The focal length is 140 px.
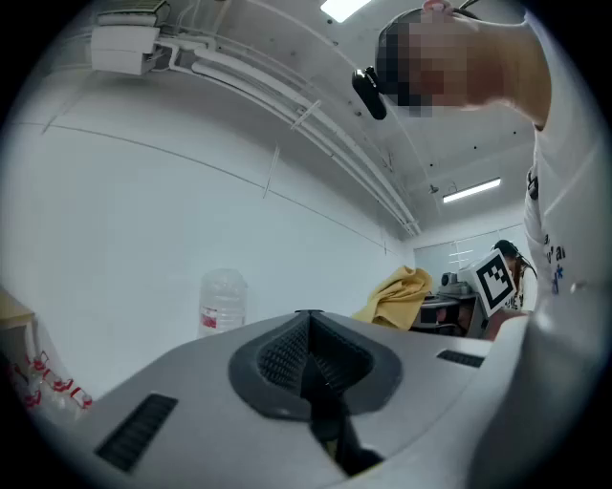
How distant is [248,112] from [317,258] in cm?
183.1

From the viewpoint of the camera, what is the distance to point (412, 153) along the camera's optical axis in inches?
84.46

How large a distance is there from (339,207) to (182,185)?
5.737 ft

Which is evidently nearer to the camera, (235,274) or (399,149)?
(235,274)

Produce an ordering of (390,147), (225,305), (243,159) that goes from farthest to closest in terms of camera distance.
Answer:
(390,147) → (243,159) → (225,305)

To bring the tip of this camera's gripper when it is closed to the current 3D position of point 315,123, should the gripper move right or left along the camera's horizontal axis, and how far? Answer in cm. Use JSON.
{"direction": "right", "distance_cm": 6.9}

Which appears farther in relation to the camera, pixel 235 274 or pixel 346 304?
pixel 346 304

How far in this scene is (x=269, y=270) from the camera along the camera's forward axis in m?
1.092

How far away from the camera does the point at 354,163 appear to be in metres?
1.536

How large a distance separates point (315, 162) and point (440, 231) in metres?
3.545

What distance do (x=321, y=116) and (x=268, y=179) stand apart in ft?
2.483

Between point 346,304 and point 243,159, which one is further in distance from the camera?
point 346,304

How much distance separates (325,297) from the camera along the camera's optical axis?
1.408 m

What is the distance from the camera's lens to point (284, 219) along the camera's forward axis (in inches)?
50.66

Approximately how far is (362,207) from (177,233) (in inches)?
99.18

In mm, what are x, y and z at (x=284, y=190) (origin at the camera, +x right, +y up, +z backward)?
(-219, 493, -1349)

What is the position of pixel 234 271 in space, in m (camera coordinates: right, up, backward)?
(-0.393, -0.168, -0.727)

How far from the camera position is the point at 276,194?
4.211 feet

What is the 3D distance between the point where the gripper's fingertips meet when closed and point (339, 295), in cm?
159.1

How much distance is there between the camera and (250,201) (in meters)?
1.101

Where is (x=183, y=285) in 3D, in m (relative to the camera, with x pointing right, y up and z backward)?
(-0.753, -0.269, -0.696)

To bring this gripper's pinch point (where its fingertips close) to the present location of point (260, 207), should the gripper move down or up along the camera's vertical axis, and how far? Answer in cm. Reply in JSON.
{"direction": "up", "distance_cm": 33.2}

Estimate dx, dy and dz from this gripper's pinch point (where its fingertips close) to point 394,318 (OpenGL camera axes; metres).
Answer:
(0.101, -0.044, -0.041)

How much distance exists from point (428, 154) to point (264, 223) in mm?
3350

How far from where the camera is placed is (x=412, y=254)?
3433 millimetres

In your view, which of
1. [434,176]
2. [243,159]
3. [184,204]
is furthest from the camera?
[434,176]

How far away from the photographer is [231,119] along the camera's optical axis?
3.594 ft
